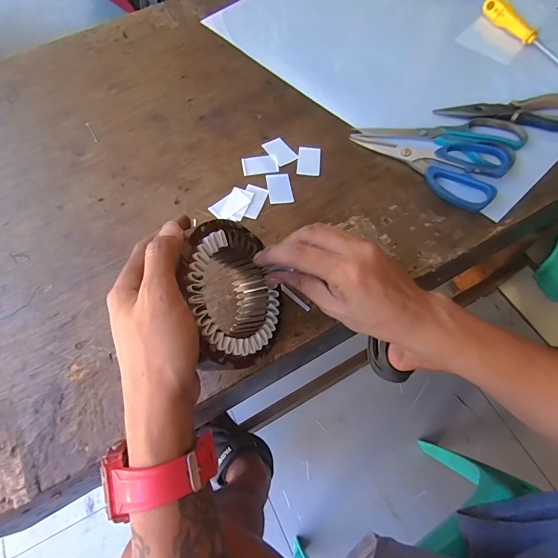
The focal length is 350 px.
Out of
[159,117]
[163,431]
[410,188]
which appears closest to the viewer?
[163,431]

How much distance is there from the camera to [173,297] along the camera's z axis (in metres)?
0.221

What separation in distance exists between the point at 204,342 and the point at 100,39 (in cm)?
60.2

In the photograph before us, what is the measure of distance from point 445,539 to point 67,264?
58.7 cm

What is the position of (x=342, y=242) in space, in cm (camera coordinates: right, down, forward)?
(5.0, -2.9, 27.7)

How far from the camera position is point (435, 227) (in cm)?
38.9

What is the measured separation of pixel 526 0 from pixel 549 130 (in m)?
0.302

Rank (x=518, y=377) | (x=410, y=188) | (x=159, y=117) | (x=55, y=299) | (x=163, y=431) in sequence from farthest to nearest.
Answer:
(x=159, y=117)
(x=410, y=188)
(x=55, y=299)
(x=518, y=377)
(x=163, y=431)

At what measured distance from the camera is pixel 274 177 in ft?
1.409

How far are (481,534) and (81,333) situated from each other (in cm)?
52.7

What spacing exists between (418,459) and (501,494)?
1.382 feet

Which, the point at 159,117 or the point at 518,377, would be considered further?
the point at 159,117

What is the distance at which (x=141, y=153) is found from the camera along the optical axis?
0.460 meters

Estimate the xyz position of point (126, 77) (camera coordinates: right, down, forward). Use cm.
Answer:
(-23.2, -30.7, 53.3)

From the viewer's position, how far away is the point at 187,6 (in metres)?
0.615

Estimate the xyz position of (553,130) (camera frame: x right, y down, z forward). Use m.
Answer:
(0.338, -0.183, 0.431)

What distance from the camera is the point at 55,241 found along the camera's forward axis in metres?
0.408

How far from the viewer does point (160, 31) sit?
588mm

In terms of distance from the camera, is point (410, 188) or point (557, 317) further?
point (557, 317)

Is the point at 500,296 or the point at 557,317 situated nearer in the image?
the point at 557,317

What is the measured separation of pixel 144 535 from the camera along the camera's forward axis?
7.67 inches

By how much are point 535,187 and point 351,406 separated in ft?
2.274

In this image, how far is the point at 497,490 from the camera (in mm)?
485
